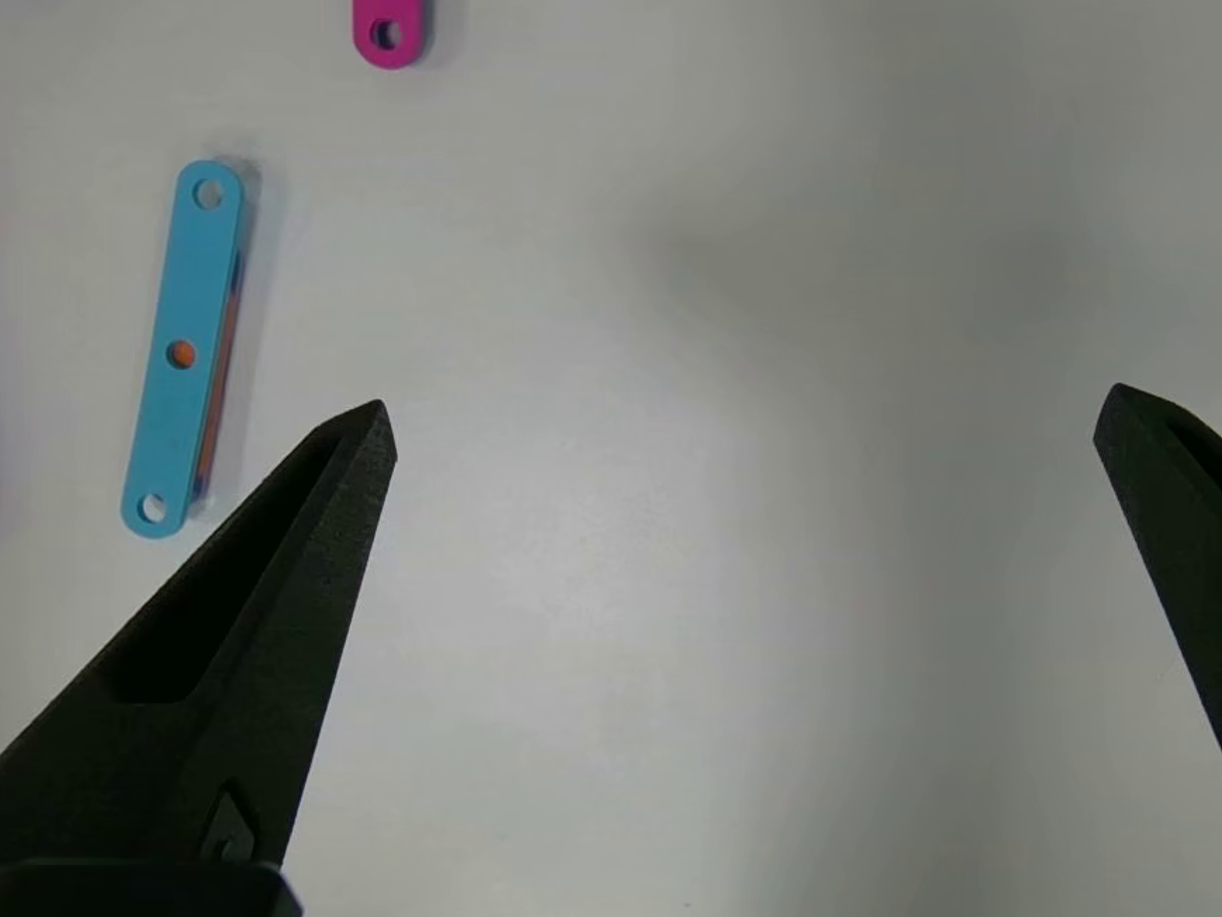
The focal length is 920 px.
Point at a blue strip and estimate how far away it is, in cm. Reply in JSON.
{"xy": [179, 404], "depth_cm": 28.6}
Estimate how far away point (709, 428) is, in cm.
29.5
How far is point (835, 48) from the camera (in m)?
0.28
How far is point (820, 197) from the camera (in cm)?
28.5
